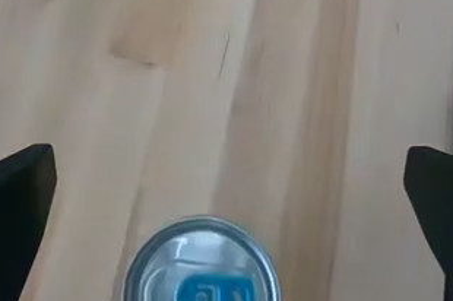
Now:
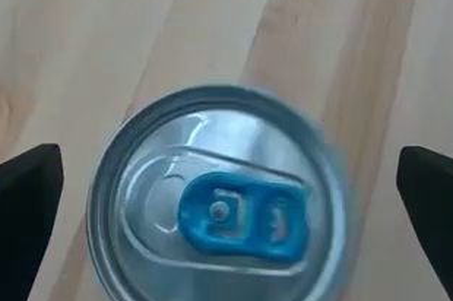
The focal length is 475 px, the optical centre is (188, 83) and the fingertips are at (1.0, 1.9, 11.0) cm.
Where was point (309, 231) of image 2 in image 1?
out of view
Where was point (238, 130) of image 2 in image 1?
[209, 245]
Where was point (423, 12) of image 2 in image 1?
[361, 76]
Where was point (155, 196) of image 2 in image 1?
[161, 293]
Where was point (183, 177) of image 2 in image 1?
[176, 279]
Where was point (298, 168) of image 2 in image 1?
[247, 264]
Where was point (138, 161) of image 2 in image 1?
[149, 272]
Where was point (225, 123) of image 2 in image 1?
[201, 241]
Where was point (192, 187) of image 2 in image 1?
[183, 286]
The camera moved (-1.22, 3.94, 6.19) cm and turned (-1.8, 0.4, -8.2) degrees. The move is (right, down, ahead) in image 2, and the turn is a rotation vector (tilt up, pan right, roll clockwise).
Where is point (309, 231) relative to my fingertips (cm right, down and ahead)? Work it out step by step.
In image 1: out of view, so can't triangulate
Estimated depth: about 9.1 cm
Right of the camera = (x - centre x) * depth / focal length = (309 - 188) * 9.1 / 475 = 2.3 cm
Down from the camera = (y - centre y) * depth / focal length = (231 - 83) * 9.1 / 475 = 2.8 cm
Offset = (right, down, depth) - fingertips = (2.3, 2.8, 9.1) - (1.0, 1.9, 11.0) = (1.3, 0.9, -1.9) cm
Would the fingertips close on that exact spot? yes
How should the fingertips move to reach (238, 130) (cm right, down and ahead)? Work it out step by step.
In image 1: (209, 245)
Lens distortion: small
With the camera's turn undone = (209, 245) rotated by (1.8, -0.4, 8.2) degrees = (183, 230)
Shift in y = 230 - 130 = 100 px
Pixels from centre = 230 - 83 = 147 px
Depth = (focal length * move down - pixels from centre * move ahead) / shift = (475 * 3.94 - 147 * 6.19) / 100 = (1871.5 - 909.93) / 100 = 961.57 / 100 = 9.6 cm
Right of the camera = (x - centre x) * depth / focal length = (238 - 188) * 9.6 / 475 = 1.0 cm
Down from the camera = (y - centre y) * depth / focal length = (130 - 83) * 9.6 / 475 = 0.9 cm
Offset = (right, down, depth) - fingertips = (1.0, 0.9, 9.6) - (1.0, 1.9, 11.0) = (0.0, -1.0, -1.4) cm
Would the fingertips close on that exact spot? maybe
